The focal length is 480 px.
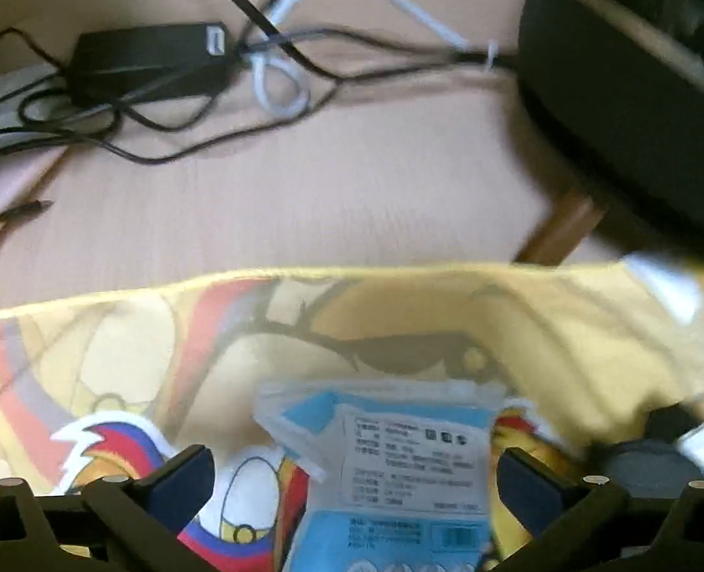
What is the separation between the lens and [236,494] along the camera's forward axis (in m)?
0.17

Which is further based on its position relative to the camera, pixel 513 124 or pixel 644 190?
pixel 513 124

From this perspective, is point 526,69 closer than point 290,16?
Yes

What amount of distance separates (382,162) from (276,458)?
0.620 feet

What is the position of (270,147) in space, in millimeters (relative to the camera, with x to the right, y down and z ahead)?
(-50, -86, 291)

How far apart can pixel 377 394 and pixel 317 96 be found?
0.712ft

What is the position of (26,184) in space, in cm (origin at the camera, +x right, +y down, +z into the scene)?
(-19.5, -6.6, 24.0)

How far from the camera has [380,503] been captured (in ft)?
0.58

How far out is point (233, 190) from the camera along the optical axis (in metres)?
0.27

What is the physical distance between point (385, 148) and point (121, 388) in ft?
0.69

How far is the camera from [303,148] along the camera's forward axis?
0.29m

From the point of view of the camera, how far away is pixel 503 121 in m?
0.34

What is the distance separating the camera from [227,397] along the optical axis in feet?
0.64

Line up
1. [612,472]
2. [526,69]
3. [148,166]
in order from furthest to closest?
[148,166] > [526,69] > [612,472]

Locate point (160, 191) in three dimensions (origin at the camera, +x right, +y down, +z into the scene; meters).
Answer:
(-0.110, -0.056, 0.263)

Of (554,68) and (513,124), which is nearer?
(554,68)

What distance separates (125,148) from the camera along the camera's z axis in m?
0.28

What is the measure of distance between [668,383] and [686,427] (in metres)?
0.04

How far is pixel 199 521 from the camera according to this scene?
6.52 inches

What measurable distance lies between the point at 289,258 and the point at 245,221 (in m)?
0.04

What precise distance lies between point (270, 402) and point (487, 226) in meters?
0.16

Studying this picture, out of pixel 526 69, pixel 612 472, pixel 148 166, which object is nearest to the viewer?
pixel 612 472

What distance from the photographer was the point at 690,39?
13.2 centimetres
